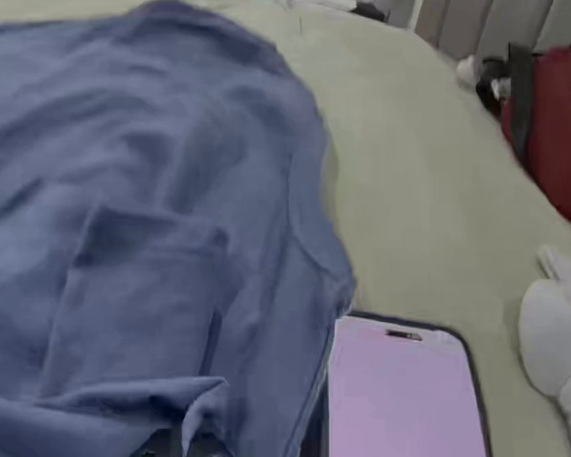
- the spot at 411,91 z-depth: 47.0 cm
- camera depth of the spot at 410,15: 273.4 cm
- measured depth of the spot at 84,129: 20.5 cm
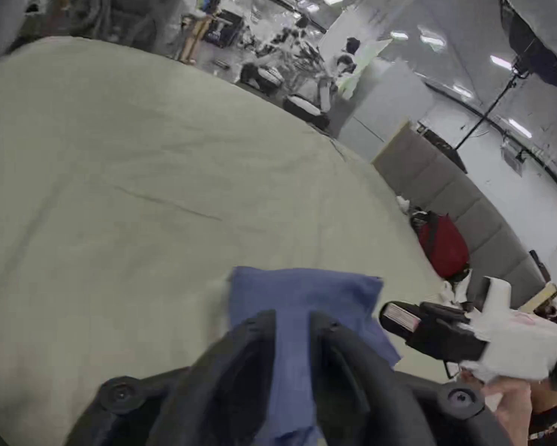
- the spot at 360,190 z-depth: 70.3 cm
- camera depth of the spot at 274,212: 34.7 cm
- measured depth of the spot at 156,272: 18.1 cm
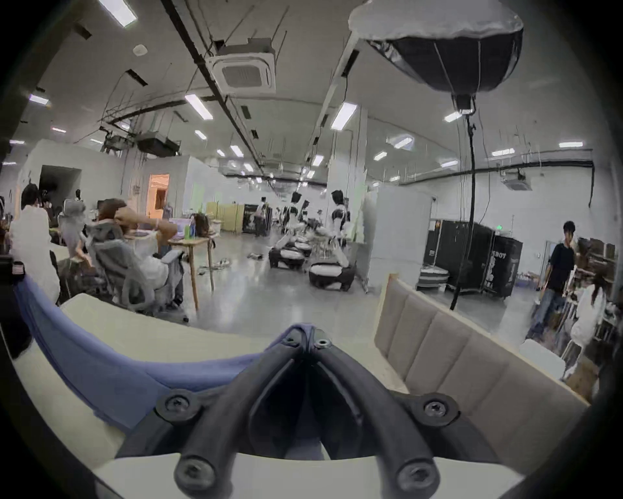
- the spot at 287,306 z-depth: 218.9 cm
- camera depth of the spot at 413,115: 428.4 cm
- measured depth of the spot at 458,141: 468.8 cm
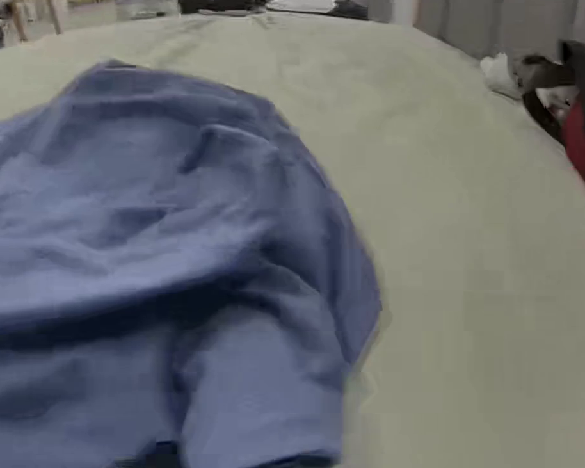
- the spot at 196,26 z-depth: 59.2 cm
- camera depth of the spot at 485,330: 15.0 cm
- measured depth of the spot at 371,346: 13.6 cm
